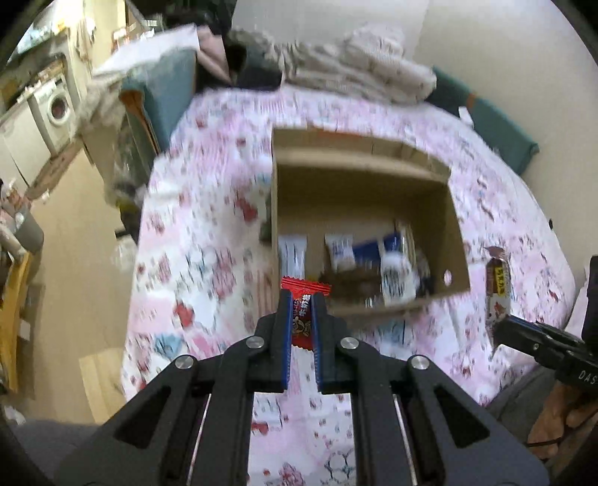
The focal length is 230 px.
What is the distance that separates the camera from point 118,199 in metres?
0.54

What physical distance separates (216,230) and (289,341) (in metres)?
0.33

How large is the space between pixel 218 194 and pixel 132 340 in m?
0.30

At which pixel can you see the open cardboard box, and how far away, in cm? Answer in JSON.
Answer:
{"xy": [458, 231], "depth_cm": 29.6}

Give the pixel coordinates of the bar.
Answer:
(497, 284)

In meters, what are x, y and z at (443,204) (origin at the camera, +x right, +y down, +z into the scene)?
(0.237, -0.058, 0.326)

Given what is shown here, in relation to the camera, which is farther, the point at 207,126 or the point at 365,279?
the point at 207,126

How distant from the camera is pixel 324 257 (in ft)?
1.15

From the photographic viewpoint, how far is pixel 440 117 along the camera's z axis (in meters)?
0.91

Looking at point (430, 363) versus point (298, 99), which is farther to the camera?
point (298, 99)

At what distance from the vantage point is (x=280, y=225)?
0.36 metres

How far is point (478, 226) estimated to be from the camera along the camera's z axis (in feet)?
1.46

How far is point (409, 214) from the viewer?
0.40 meters

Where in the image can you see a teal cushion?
[486,119]

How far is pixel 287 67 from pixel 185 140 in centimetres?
74.7

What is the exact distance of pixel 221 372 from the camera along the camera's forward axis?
0.202 feet

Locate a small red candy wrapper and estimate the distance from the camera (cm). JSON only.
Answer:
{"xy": [303, 316], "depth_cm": 11.9}

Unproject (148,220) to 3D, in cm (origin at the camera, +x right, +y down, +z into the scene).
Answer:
(-29.7, -3.7, 38.1)

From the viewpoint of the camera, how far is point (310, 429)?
0.710 ft

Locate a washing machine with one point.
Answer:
(58,108)

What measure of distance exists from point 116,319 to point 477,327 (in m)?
1.15

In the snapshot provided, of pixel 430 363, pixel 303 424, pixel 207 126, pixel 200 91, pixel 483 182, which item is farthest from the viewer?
pixel 200 91

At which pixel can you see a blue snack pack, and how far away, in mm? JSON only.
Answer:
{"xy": [369, 252], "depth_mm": 331}
